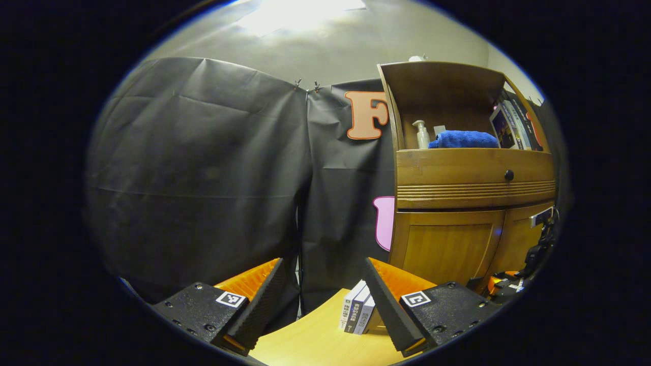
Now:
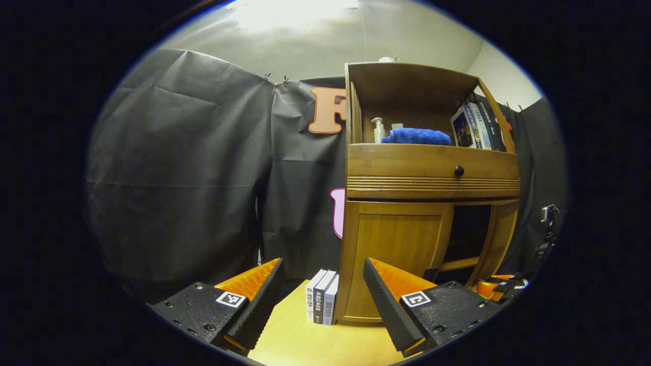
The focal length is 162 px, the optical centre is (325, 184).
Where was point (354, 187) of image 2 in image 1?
[405, 197]
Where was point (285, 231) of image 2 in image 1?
[325, 241]
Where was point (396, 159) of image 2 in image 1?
[448, 165]
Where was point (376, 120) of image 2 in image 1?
[418, 123]
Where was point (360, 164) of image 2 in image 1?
[411, 172]
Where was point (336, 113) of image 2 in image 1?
[374, 117]
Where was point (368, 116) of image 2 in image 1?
[407, 119]
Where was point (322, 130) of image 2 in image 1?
[362, 136]
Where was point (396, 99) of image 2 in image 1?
[432, 100]
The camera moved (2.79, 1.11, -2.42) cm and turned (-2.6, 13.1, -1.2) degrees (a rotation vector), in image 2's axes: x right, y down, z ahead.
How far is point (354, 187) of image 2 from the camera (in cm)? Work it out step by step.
Match in image 1: (405, 197)
Lens distortion: too large to triangulate
Depth by eye ≈ 37.4 cm
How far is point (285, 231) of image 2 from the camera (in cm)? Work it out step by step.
Match in image 1: (325, 241)
Lens distortion: too large to triangulate
Depth by eye ≈ 68.9 cm
